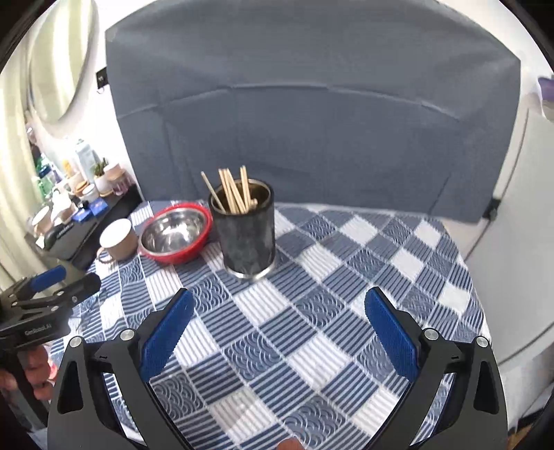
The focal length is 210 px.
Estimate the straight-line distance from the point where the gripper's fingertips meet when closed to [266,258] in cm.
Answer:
25.9

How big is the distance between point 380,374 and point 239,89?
59.5 centimetres

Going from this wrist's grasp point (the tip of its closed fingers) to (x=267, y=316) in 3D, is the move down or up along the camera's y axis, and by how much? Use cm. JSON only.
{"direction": "down", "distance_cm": 11.2}

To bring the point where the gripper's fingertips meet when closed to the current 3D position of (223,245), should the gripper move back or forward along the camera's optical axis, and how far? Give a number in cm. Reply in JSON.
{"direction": "forward", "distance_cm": 21.8}

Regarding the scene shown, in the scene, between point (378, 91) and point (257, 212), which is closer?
point (257, 212)

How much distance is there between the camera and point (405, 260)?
0.42 meters

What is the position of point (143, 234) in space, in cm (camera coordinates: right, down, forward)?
(-30.6, 1.1, 42.4)

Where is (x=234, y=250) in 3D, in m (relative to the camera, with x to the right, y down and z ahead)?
(-0.069, 0.034, 0.347)

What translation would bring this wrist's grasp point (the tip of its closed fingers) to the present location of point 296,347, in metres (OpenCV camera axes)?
(0.031, 0.151, 0.174)

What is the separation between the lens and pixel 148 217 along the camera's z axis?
55.8 cm

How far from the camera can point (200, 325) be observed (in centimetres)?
33.1

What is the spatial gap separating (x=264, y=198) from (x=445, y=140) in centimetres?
46.2

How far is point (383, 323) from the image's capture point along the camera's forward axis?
0.09 meters

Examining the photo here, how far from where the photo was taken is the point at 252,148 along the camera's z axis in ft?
1.55

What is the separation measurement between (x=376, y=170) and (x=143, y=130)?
2.048 ft

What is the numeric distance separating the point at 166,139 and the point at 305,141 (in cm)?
36.0

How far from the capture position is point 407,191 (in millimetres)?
482

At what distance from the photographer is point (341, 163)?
46.8 cm

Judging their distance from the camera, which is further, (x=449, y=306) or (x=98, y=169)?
(x=98, y=169)

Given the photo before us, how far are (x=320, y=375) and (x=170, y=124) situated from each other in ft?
2.04

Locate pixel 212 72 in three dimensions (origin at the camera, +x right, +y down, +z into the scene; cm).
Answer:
(-13.6, -33.8, 35.1)

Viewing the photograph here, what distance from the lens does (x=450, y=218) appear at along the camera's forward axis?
0.50m

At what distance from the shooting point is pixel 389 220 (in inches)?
20.22

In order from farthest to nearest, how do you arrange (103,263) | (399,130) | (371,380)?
(103,263) > (399,130) > (371,380)

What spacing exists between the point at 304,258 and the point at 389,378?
29.5cm

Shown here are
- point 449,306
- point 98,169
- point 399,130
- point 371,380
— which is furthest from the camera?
point 98,169

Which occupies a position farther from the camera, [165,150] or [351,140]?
[165,150]
